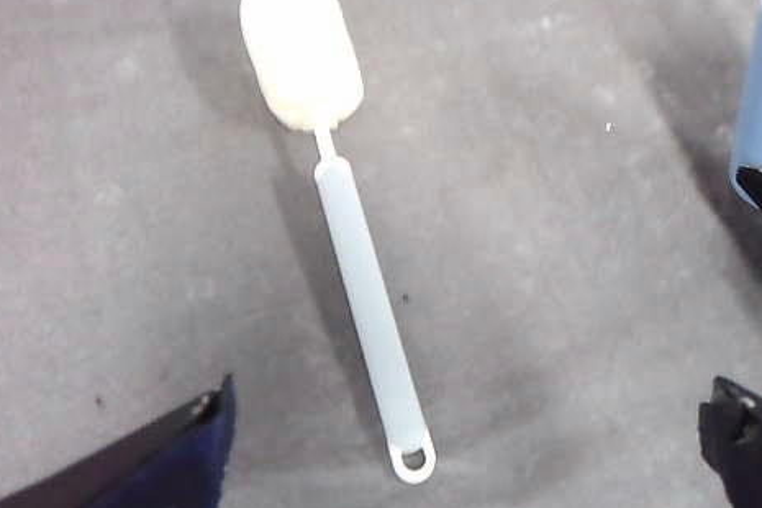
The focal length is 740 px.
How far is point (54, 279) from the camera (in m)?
0.359
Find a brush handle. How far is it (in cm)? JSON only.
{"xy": [407, 435], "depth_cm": 33.9}
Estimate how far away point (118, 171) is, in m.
0.392
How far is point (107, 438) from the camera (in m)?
0.326
